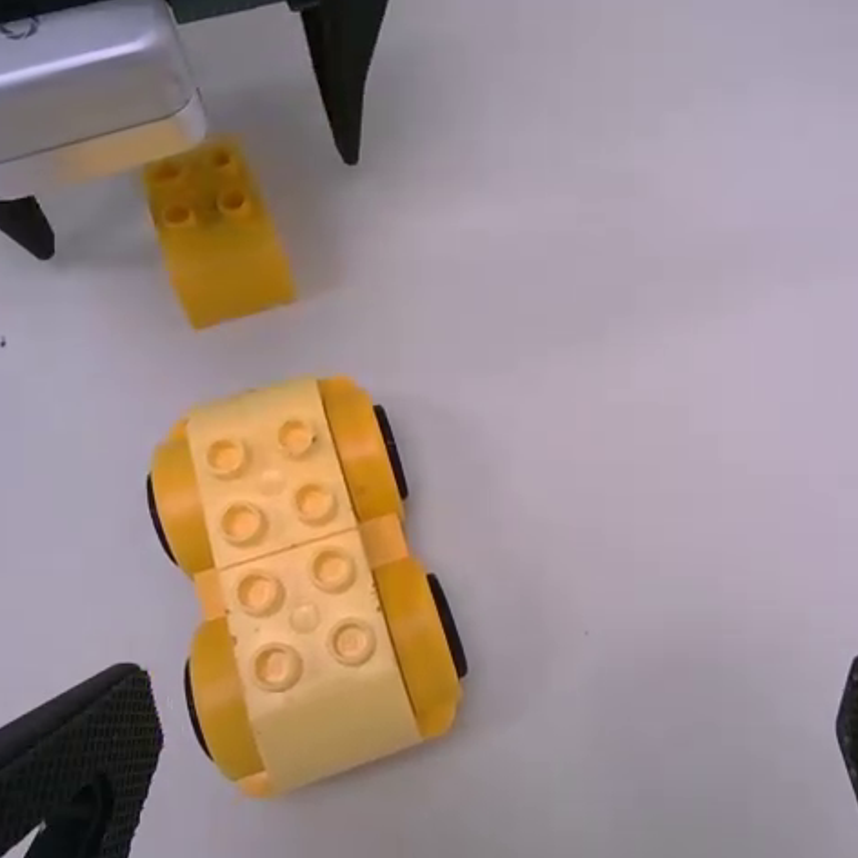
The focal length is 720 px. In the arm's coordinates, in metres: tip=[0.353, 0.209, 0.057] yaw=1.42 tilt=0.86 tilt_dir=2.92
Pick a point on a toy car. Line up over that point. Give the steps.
Toy car: at (337, 682)
Spot straight below the gripper: (467, 720)
Offset right in the picture ≈ -0.028 m
Offset up in the picture ≈ 0.007 m
Picture right, in the arm's axes = (cos(yaw), sin(yaw)) = (cos(1.42), sin(1.42)) = (0.150, 0.989)
Picture up, in the arm's axes = (-sin(yaw), cos(yaw)) = (-0.989, 0.150)
Move = offset right × picture right + offset up × picture up = -0.028 × (0.150, 0.989) + 0.007 × (-0.989, 0.150) = (-0.011, -0.027) m
Target = tip + move = (0.353, 0.209) + (-0.011, -0.027) = (0.342, 0.182) m
Length of the move = √((-0.011)² + (-0.027)²) = 0.029 m
Lined up already (within 0.02 m)? 0.029 ≥ 0.02, so no
